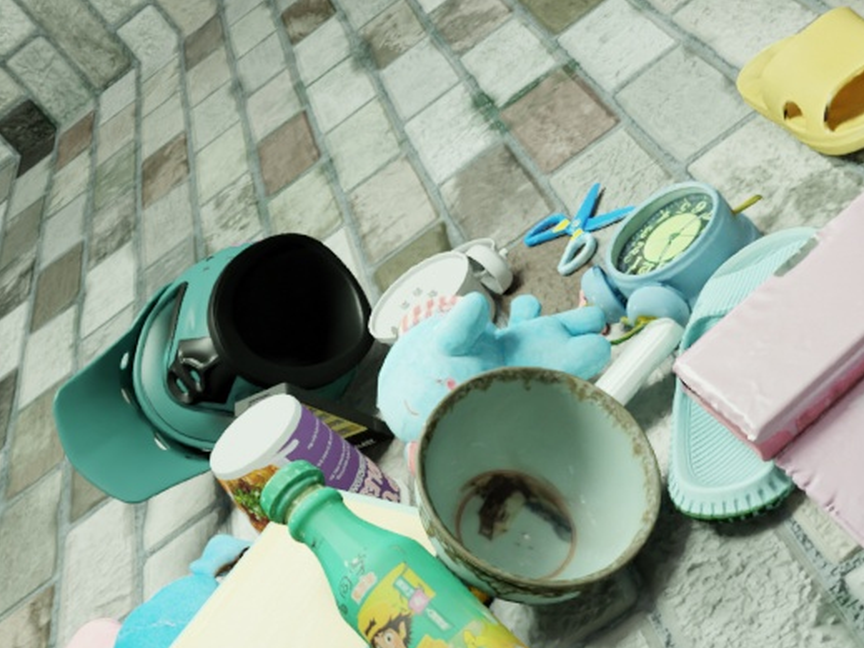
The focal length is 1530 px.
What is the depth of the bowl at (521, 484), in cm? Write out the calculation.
Edges: (412, 481), (663, 483)
True span across the view ≈ 16.3 cm
Span in pixels = √((663 − 412)² + (483 − 481)²) = 251 px
Distance from the camera = focal length × true span / span in pixels = 1530 × 16.3 / 251 = 99.4 cm
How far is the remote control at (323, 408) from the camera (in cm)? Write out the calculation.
Edges: (239, 400), (392, 438)
True span across the view ≈ 12.9 cm
Span in pixels = √((392 − 239)² + (438 − 400)²) = 158 px
Distance from the camera = focal length × true span / span in pixels = 1530 × 12.9 / 158 = 124.9 cm
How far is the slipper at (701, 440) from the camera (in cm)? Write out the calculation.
Edges: (753, 241), (729, 520)
True span across the view ≈ 18.5 cm
Span in pixels = √((753 − 729)² + (520 − 241)²) = 280 px
Distance from the camera = focal length × true span / span in pixels = 1530 × 18.5 / 280 = 101.1 cm
